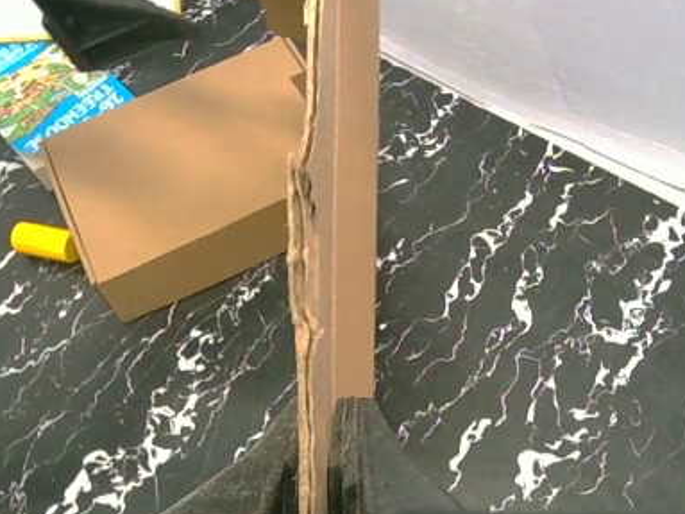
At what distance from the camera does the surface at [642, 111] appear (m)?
approximately 0.645m
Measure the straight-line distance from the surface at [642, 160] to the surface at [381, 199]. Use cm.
approximately 25.1cm
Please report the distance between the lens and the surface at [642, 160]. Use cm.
approximately 66.8cm
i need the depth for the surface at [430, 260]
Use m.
approximately 0.645m
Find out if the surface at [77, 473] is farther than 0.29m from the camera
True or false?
true
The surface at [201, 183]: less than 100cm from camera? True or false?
true
